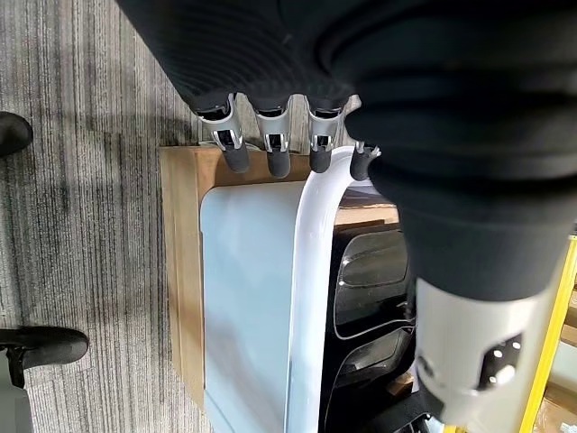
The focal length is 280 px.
The picture puts the point at (x=84, y=314) at a depth of 53.7 cm.
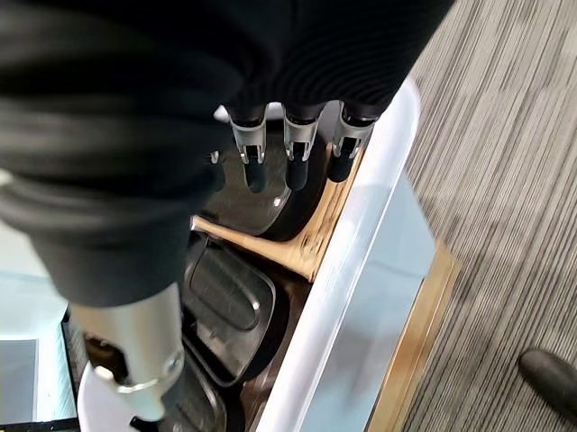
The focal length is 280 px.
The picture puts the point at (x=214, y=269) at a depth of 40.1 cm.
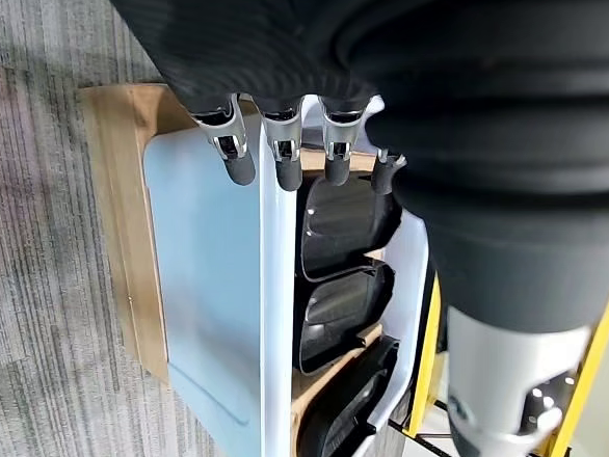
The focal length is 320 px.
The picture puts the point at (x=297, y=351) at a depth of 39.2 cm.
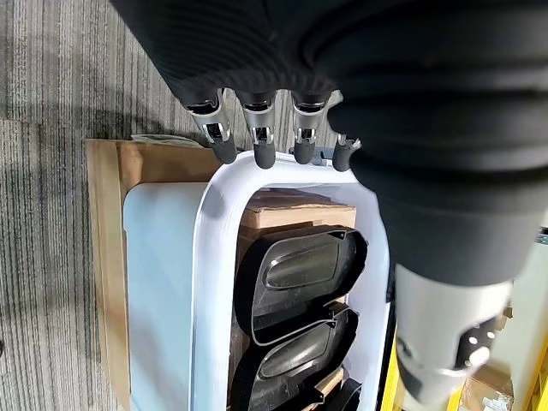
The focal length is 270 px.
The picture puts the point at (x=284, y=306) at a depth of 37.7 cm.
